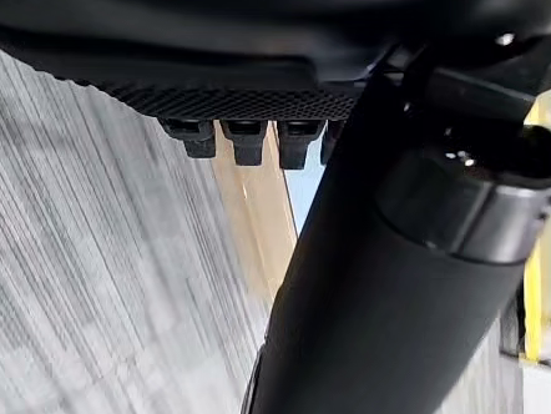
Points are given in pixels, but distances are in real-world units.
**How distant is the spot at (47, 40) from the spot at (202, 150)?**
It comes to 4.2in.

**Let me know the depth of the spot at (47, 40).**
Somewhere near 2.4in.

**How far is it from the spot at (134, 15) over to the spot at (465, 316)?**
approx 3.2in

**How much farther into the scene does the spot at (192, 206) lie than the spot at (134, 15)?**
By about 29.5in.

